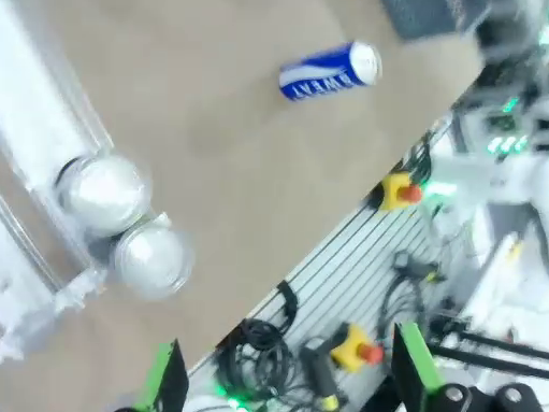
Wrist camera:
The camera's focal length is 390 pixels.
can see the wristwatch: Nope.
pixel (472, 41) to pixel (286, 50) straight line (metres): 0.633
can see the blue can: Yep.
pixel (363, 136) depth (metres): 0.607
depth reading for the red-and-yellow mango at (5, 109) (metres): Not in the image.
